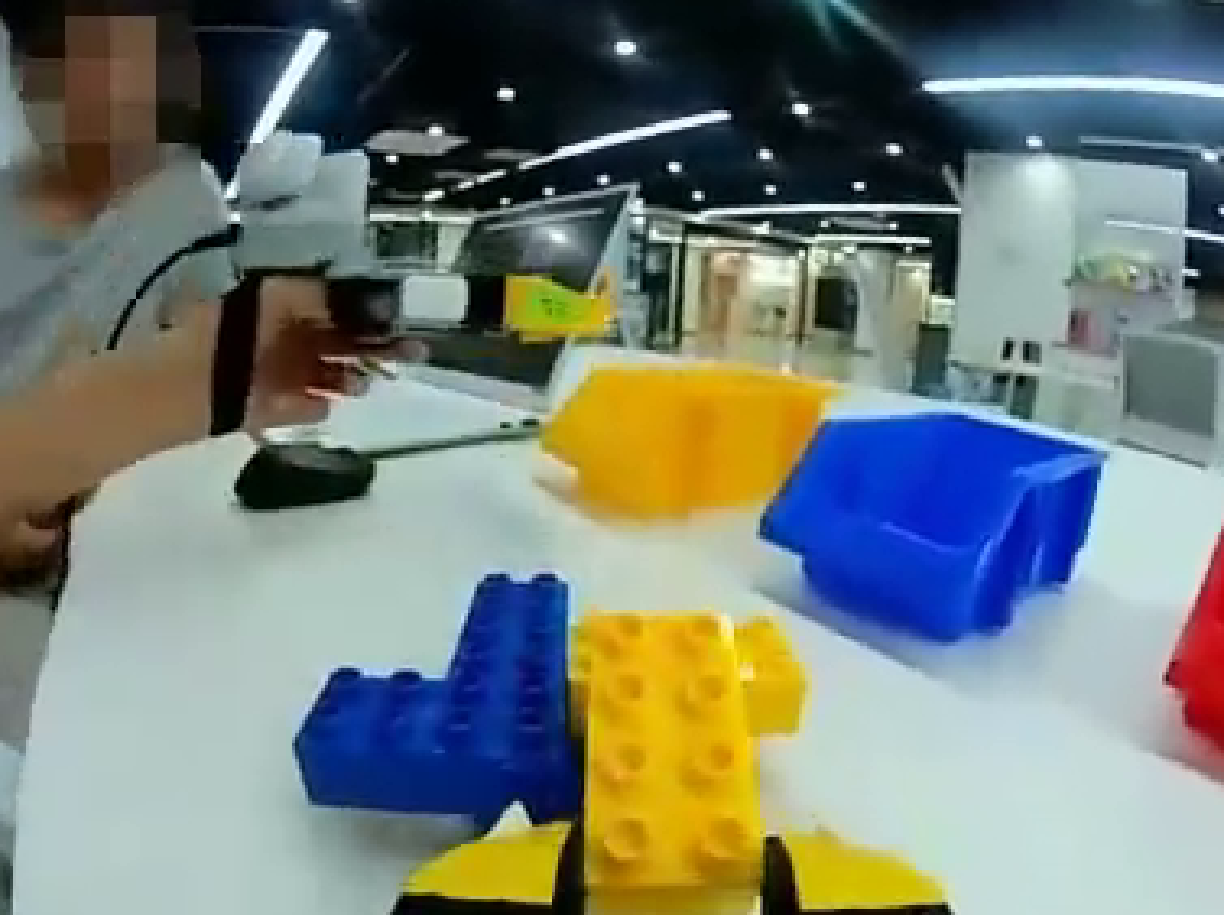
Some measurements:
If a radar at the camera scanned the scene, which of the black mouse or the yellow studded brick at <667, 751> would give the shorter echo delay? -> the yellow studded brick
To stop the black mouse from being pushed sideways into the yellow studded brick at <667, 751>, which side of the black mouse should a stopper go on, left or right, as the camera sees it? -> right
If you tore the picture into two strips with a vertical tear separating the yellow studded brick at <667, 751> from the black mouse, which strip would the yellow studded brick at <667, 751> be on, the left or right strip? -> right
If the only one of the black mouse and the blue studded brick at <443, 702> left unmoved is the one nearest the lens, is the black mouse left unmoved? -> no
